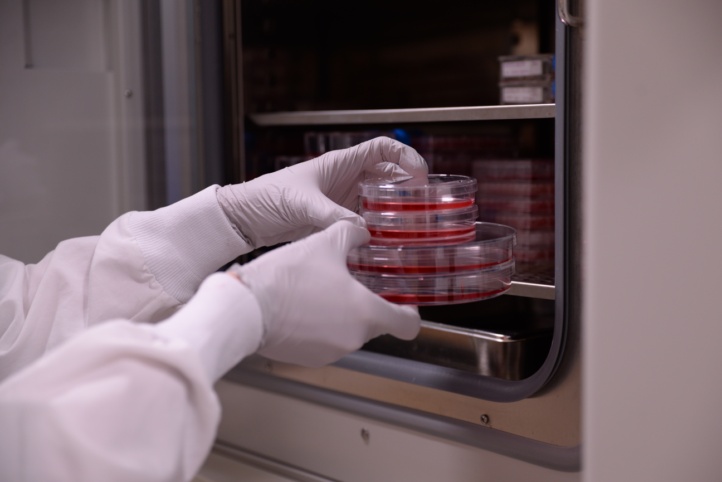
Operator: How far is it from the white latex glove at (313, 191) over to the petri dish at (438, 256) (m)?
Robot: 0.147 m
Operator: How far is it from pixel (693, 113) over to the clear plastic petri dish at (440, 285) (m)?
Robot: 0.256 m
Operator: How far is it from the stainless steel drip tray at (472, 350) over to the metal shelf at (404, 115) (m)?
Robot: 0.266 m
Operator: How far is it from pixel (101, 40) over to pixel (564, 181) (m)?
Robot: 0.586 m
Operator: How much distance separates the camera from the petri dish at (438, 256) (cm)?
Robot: 72.5 cm
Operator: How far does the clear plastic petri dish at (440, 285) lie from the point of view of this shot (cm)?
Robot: 72.5 cm
